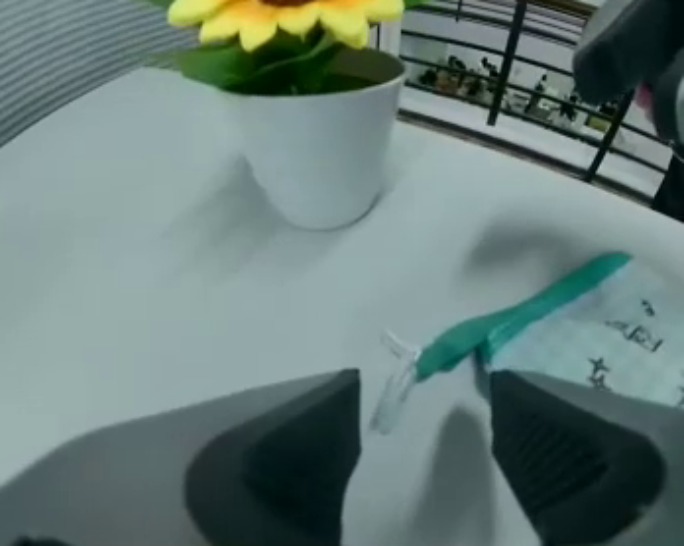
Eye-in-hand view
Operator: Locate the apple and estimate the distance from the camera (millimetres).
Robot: not visible
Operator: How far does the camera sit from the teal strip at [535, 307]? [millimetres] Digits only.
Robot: 126
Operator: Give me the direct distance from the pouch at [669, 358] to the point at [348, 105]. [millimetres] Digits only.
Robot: 177
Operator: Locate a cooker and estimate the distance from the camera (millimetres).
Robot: not in the image
